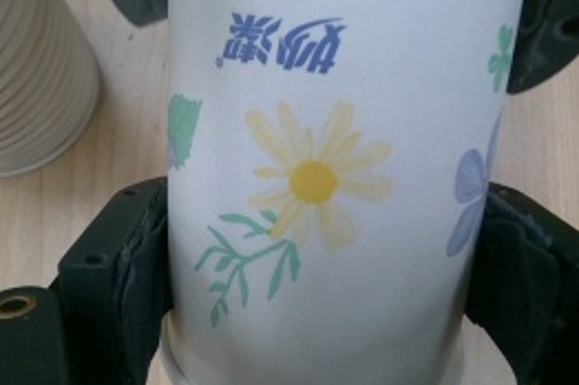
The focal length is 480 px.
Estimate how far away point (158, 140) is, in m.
0.18
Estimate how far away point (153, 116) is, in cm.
18.2
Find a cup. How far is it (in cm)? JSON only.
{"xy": [341, 38], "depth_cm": 5.4}
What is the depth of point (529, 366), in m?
0.07
